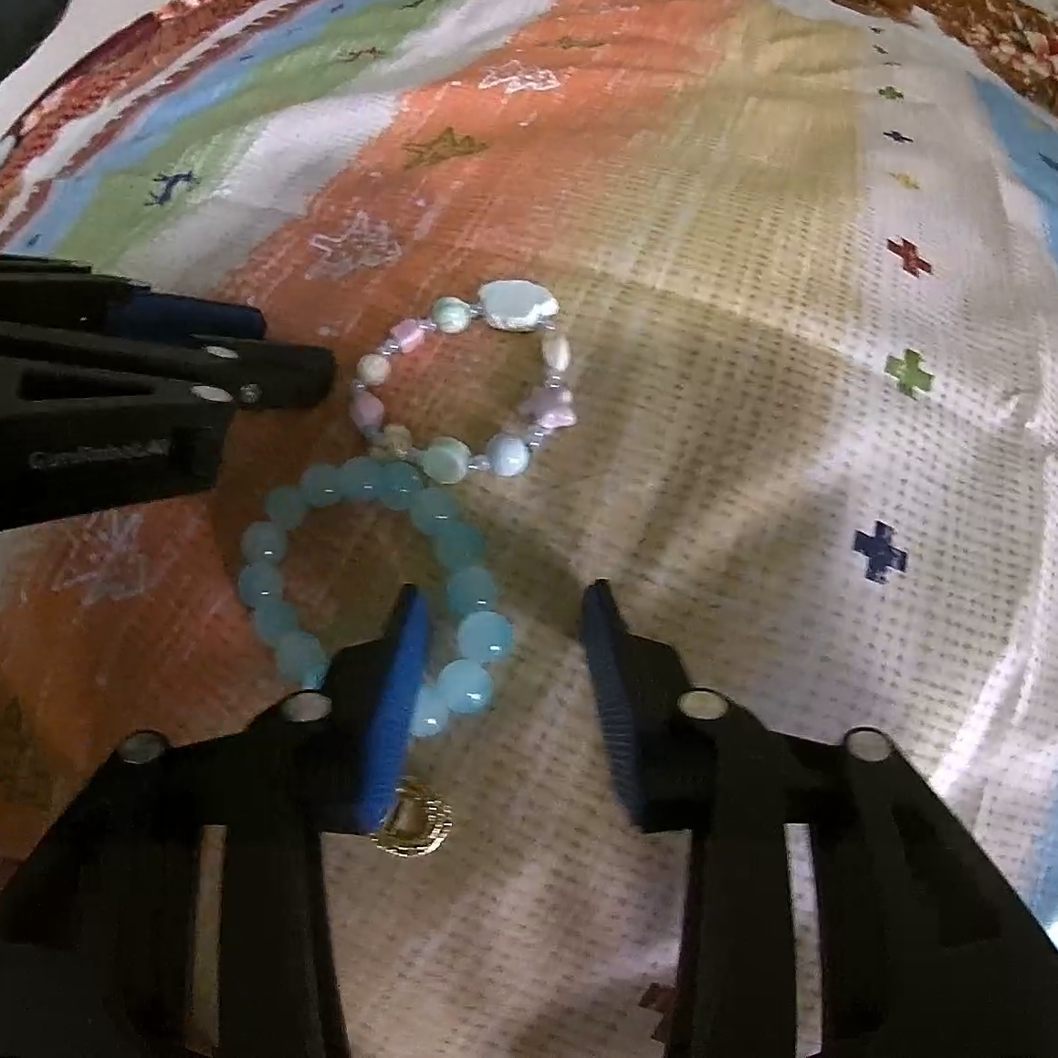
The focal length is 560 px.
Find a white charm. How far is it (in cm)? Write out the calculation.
Pixel: (513, 306)
Opposite edges: (480, 305), (558, 305)
Apparent span = 558 - 480 = 78 px
Actual span ~ 2.3 cm
Depth = focal length * actual span / apparent span = 560 * 2.3 / 78 = 16.5 cm
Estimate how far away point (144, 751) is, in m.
0.061
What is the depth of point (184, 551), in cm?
13.4
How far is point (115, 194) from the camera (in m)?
0.242
